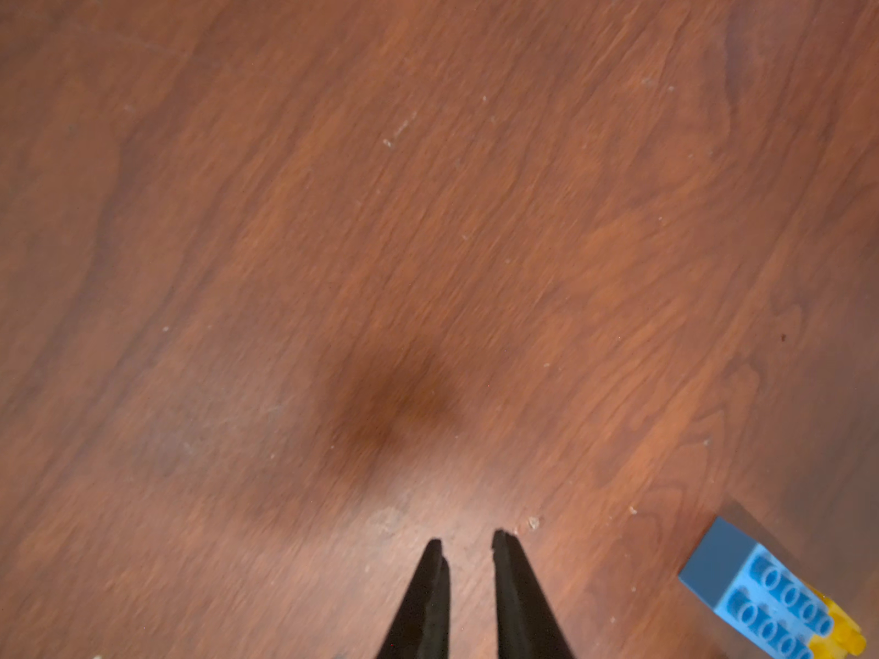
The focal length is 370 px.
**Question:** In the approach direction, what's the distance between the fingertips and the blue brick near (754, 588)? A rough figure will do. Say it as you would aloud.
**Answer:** three centimetres

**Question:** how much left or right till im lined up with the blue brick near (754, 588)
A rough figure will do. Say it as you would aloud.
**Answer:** eleven centimetres right

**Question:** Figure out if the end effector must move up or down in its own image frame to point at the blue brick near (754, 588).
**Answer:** down

